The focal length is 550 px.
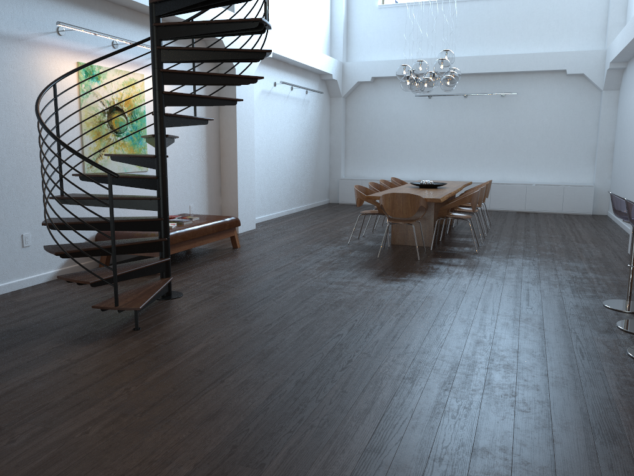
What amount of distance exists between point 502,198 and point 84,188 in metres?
8.98

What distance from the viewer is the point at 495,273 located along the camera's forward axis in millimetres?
6178

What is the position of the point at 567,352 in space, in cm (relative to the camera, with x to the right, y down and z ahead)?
(173, 79, 381)

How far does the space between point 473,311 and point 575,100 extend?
8.88 meters

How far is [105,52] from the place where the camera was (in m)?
6.27

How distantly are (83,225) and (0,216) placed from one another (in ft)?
3.28

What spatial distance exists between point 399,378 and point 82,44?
195 inches

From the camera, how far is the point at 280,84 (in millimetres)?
10677

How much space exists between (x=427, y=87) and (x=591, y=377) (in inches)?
217

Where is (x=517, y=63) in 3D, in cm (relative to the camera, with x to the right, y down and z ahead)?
(427, -370, 1177)

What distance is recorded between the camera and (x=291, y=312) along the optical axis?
15.3ft

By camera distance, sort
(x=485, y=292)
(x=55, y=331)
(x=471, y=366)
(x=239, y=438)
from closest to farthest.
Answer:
1. (x=239, y=438)
2. (x=471, y=366)
3. (x=55, y=331)
4. (x=485, y=292)

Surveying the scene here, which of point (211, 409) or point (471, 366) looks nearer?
point (211, 409)

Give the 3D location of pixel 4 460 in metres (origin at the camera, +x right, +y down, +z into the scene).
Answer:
(-1.40, 0.99, 2.47)

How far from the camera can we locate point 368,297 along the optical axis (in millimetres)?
5175

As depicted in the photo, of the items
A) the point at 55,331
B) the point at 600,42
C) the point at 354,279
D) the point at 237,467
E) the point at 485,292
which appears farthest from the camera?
the point at 600,42

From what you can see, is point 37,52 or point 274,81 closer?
point 37,52

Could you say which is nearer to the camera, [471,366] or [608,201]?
[471,366]

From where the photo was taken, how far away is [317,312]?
470cm

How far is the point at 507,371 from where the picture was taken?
3483 mm

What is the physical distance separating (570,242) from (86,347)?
22.9 ft

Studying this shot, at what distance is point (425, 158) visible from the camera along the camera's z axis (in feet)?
42.8

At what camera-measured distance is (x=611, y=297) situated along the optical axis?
5205 millimetres
